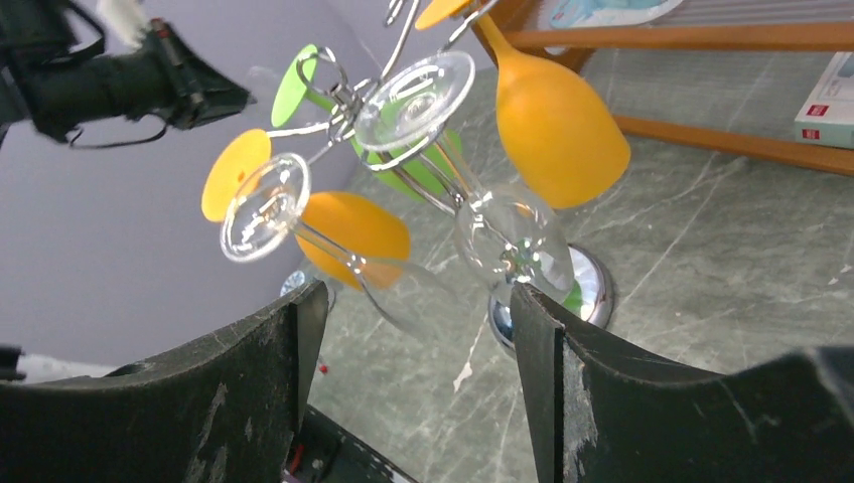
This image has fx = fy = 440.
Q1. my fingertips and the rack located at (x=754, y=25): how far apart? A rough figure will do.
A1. About 38 cm.

